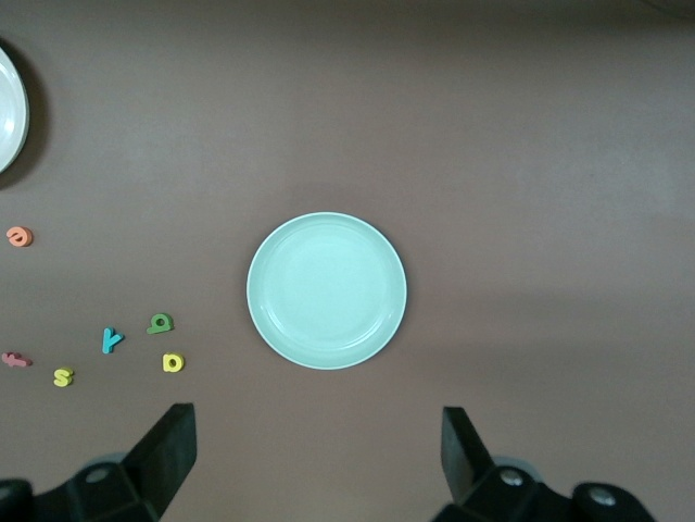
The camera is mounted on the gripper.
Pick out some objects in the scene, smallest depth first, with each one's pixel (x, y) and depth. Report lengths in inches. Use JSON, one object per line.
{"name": "orange letter", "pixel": [19, 236], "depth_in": 21.2}
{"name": "turquoise plate", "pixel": [326, 290], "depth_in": 21.3}
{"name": "yellow letter", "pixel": [63, 375], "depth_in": 22.1}
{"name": "yellow letter", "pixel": [172, 362], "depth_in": 22.2}

